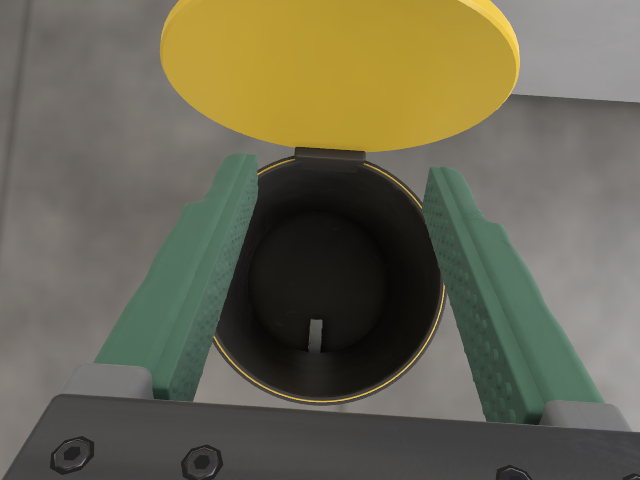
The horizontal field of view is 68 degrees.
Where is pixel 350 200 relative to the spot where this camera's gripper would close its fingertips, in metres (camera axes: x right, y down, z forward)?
(0.035, -0.035, 0.493)

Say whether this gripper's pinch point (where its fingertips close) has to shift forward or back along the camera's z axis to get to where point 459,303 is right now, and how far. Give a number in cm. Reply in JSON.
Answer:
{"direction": "back", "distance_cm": 4.9}

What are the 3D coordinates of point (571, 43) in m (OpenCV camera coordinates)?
(0.310, -0.242, 0.586)

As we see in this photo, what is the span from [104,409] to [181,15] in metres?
0.263

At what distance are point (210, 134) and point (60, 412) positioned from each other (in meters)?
0.815

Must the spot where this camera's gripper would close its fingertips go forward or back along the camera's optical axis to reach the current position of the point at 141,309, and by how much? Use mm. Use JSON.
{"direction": "back", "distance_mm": 75}

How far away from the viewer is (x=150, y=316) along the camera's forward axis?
0.090 metres

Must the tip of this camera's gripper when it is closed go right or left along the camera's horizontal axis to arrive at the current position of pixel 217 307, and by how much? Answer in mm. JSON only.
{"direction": "left", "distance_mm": 31}

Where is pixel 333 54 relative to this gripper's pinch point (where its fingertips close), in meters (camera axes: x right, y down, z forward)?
(0.001, -0.097, 0.134)

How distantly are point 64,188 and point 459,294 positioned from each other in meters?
0.855

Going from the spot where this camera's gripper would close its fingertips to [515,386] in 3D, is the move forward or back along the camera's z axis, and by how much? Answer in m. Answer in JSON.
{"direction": "back", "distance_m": 0.084}

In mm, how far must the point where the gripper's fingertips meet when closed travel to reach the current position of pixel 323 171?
365

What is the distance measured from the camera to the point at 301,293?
2.559 ft

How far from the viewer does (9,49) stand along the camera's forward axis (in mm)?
843

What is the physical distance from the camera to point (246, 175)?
0.483 ft

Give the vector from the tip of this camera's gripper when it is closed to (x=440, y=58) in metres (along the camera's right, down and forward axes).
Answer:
(0.068, -0.094, 0.131)

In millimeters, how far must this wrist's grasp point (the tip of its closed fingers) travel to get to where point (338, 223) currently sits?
626

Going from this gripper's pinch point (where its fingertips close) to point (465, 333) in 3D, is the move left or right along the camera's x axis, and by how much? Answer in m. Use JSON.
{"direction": "right", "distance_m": 0.026}

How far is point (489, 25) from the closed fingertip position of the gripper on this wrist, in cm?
16.2

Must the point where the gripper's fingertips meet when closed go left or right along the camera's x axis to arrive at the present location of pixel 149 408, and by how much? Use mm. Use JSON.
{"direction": "left", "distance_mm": 30}
